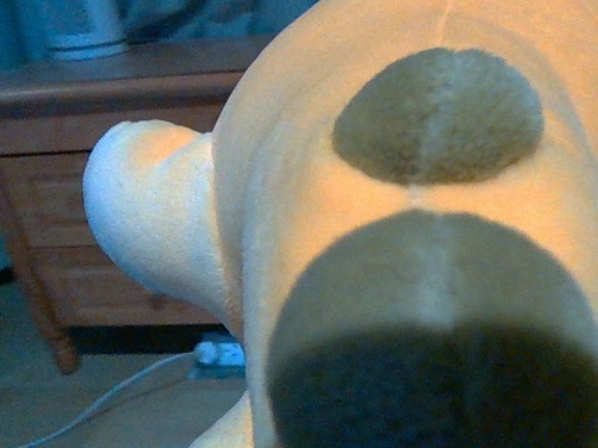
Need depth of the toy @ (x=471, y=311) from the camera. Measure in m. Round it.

0.06 meters

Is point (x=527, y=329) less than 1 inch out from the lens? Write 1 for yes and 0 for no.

0

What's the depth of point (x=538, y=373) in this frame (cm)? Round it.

6 centimeters

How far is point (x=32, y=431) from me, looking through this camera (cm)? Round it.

92 centimeters

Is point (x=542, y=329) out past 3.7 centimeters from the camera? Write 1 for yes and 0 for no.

1

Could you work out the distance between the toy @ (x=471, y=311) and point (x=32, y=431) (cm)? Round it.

102 centimeters

